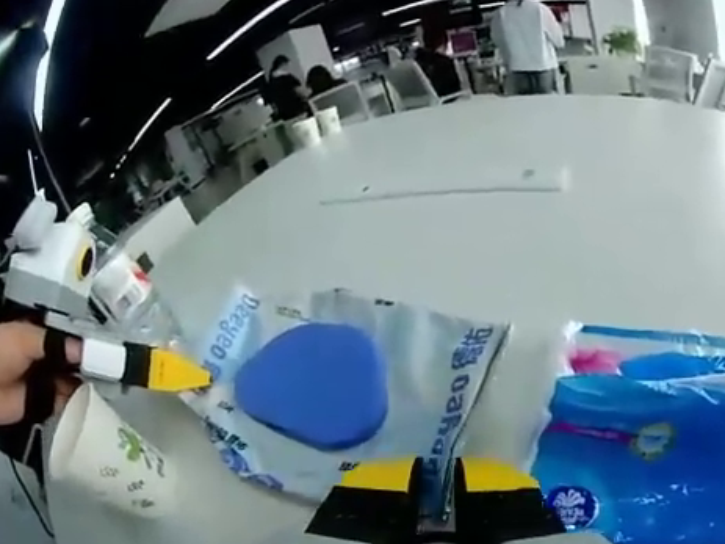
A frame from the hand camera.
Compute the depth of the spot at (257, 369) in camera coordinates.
~0.201 metres
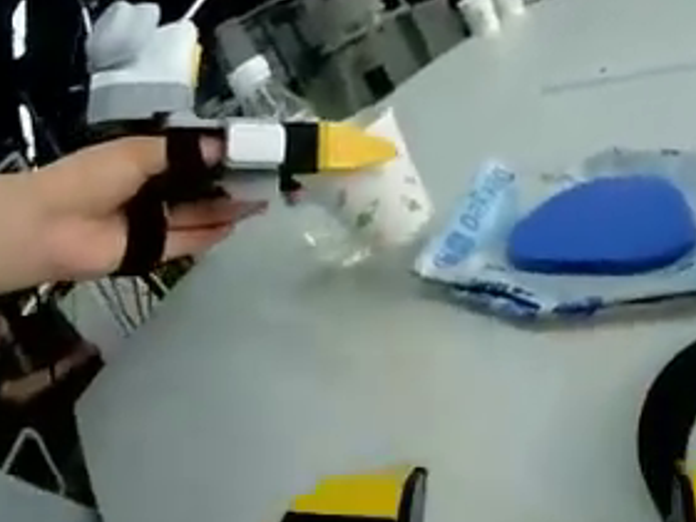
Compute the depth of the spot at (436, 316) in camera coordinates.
~0.297 metres
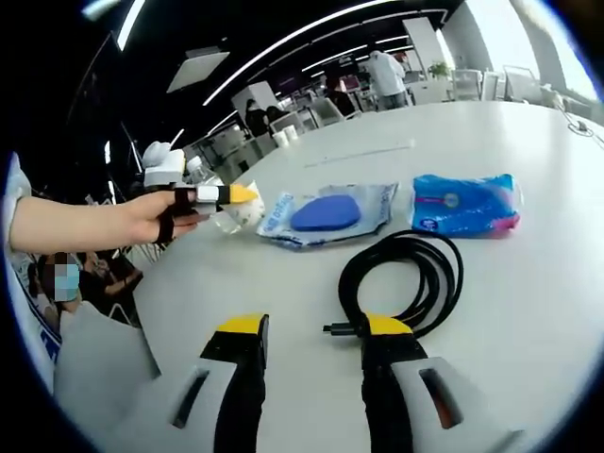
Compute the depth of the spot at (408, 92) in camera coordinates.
~2.085 metres
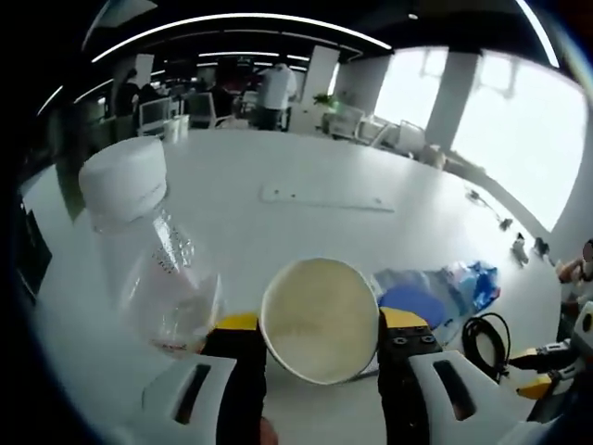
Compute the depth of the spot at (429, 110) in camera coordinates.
~2.348 metres
